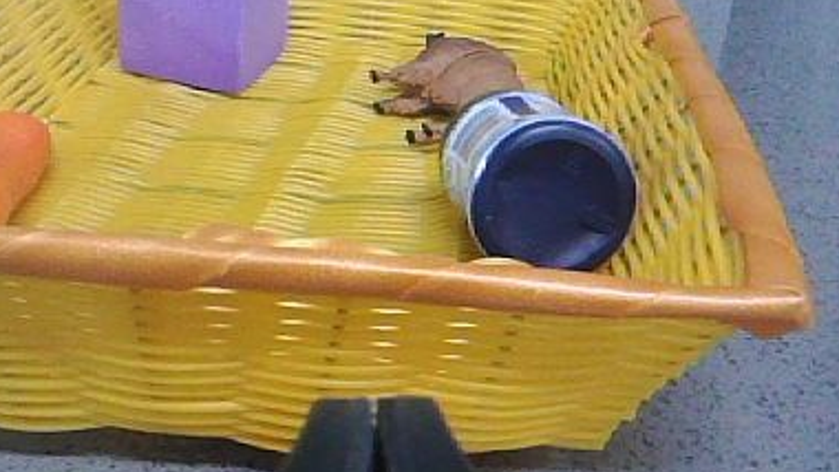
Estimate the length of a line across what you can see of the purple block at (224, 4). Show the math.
Physical size ~ 8.0 cm
Edges: (120, 4), (288, 4)
Apparent size = 288 - 120 = 168 px
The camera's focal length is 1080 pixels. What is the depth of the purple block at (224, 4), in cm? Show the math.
Depth = focal length * physical size / apparent size = 1080 * 8.0 / 168 = 51.4 cm
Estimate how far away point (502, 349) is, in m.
0.233
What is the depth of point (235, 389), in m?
0.252
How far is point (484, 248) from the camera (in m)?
0.312
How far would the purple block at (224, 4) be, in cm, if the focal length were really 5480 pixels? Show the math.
Depth = focal length * physical size / apparent size = 5480 * 8.0 / 168 = 261.0 cm
